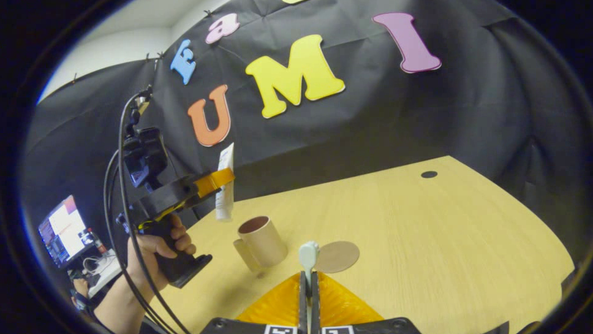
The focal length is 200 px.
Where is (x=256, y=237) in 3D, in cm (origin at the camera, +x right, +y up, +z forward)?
(-7.1, -13.6, 31.4)

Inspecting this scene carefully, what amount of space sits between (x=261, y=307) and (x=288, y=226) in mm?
420

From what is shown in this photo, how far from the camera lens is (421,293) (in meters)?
0.161

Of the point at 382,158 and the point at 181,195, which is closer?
the point at 181,195

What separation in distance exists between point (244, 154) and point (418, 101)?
717mm

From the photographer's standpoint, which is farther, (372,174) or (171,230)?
(372,174)

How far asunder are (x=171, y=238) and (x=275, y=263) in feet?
0.712

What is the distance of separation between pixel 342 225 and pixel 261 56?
793 millimetres

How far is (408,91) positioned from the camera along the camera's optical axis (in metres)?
0.515

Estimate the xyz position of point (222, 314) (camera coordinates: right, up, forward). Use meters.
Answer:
(-0.139, -0.279, 0.228)

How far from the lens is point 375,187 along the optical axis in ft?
1.797

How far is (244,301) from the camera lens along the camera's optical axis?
254 millimetres

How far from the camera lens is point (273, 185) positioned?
83.0cm

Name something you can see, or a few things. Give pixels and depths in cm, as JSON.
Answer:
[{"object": "toothbrush", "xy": [309, 255], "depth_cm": 13.0}, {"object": "round coaster", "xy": [338, 257], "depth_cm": 30.8}, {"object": "tabletop", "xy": [439, 249], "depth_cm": 22.3}, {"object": "cup", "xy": [262, 241], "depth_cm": 32.0}]

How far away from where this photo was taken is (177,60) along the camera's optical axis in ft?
3.142

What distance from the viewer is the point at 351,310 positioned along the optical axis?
0.247ft

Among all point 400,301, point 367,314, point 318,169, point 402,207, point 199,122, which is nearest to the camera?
point 367,314

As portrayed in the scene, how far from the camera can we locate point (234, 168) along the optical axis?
0.869 meters
